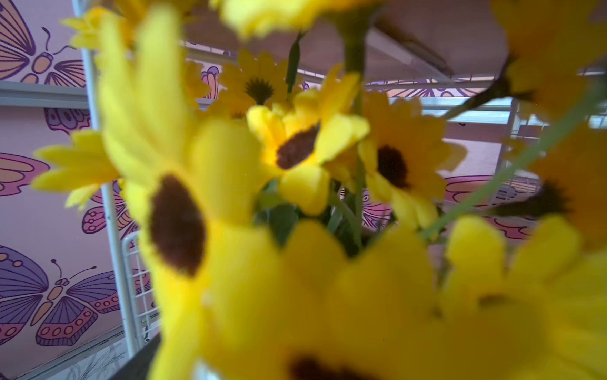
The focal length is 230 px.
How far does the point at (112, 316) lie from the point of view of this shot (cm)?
49.0
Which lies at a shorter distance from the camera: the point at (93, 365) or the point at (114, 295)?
point at (93, 365)
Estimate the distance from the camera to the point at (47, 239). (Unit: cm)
39.0
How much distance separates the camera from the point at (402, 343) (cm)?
5.4
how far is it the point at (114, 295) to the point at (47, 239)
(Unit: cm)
16.1
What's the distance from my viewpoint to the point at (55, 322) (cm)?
42.3
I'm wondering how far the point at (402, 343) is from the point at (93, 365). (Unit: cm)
53.9
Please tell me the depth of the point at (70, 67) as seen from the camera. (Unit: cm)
36.5
